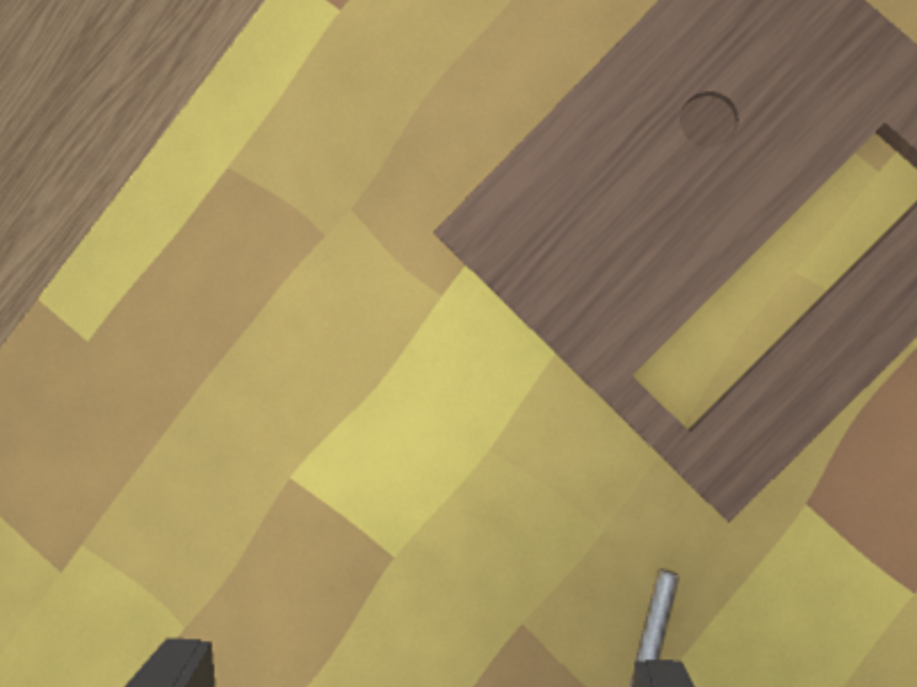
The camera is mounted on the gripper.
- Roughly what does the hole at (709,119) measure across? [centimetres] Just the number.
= 1.7
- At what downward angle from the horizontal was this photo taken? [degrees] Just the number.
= 81
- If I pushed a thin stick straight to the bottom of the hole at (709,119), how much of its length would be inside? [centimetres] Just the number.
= 0.4
